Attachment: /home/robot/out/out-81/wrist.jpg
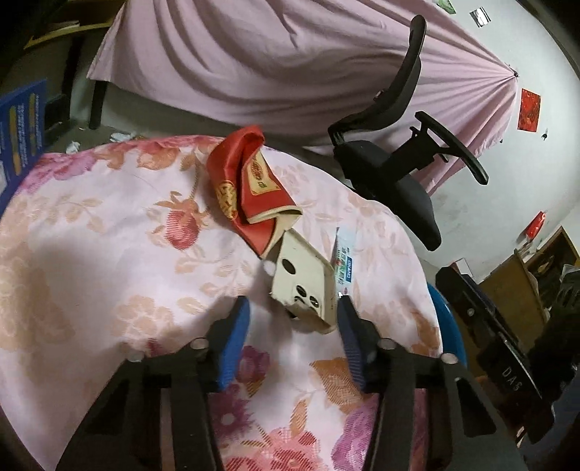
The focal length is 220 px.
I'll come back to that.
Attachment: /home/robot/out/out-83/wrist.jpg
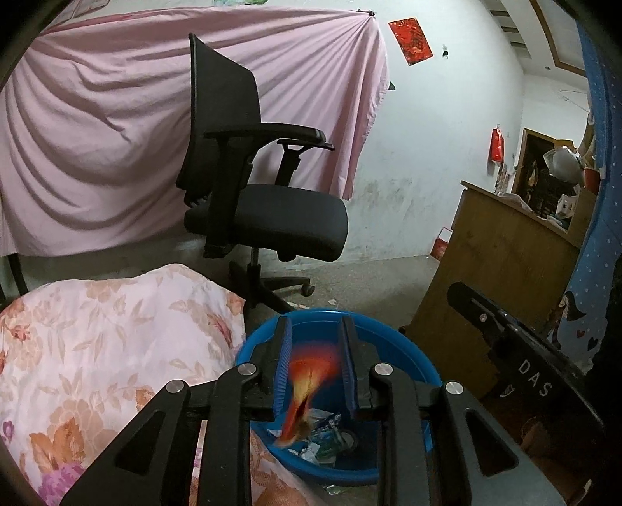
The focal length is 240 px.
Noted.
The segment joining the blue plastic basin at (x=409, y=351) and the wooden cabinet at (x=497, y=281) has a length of 0.412 m.
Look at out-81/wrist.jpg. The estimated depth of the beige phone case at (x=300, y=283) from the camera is 0.147 m.
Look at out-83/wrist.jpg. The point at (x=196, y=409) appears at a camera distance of 0.060 m.
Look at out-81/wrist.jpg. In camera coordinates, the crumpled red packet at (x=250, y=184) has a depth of 0.157 m.
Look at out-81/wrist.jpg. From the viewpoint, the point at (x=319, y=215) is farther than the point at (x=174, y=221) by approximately 0.086 m.
